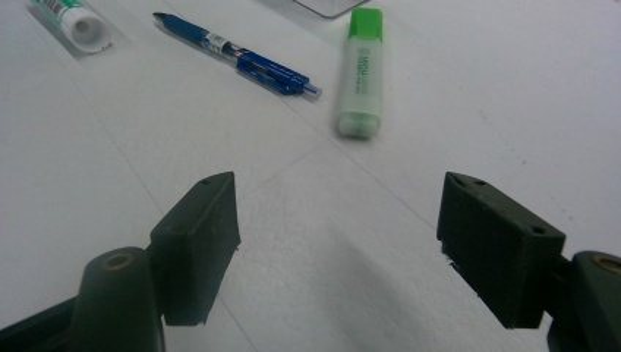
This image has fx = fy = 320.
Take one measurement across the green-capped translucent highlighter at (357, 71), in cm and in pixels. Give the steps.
Actual size ≈ 2.2 cm
Opposite edges: (344, 70), (381, 74)
Size in the image = sqrt((381 - 344)^2 + (74 - 70)^2) = 37 px
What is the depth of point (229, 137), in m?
0.180
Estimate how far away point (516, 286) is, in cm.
7.1
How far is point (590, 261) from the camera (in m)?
0.064
